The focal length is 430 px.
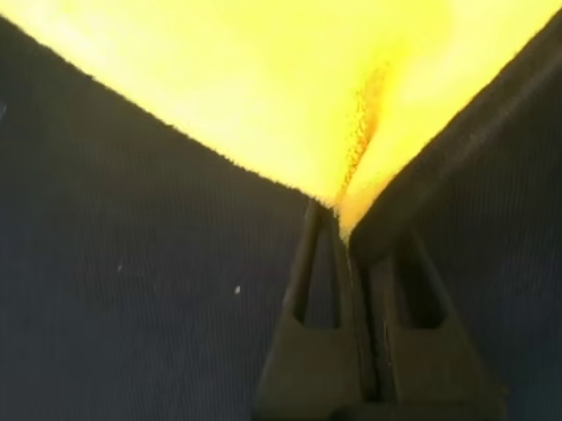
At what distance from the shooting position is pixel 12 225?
16.9cm

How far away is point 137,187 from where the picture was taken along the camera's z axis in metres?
0.16

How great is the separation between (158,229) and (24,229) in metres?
0.05

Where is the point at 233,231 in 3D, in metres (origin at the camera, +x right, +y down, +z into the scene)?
(-0.017, 0.008, 0.161)

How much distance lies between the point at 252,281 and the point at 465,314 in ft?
0.27

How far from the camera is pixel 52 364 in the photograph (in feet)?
0.61

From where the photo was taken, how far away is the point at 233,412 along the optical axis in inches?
7.22

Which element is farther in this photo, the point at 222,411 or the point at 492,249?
the point at 222,411

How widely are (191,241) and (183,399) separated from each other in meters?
0.07

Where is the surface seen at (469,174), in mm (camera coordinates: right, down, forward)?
(66, -13, 145)

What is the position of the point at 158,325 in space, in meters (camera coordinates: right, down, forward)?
(-0.048, 0.045, 0.175)

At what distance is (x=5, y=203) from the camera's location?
0.17 metres

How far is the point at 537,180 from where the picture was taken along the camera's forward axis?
0.14m

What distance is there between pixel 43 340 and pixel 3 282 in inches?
1.10

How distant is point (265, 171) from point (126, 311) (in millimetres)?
80

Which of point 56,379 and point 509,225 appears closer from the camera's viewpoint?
point 509,225

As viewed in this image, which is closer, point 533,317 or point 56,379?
point 533,317

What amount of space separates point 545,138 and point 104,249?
0.16 meters

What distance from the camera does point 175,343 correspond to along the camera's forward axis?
17.6cm

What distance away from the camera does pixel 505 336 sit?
161 millimetres

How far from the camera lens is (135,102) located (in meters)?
0.15
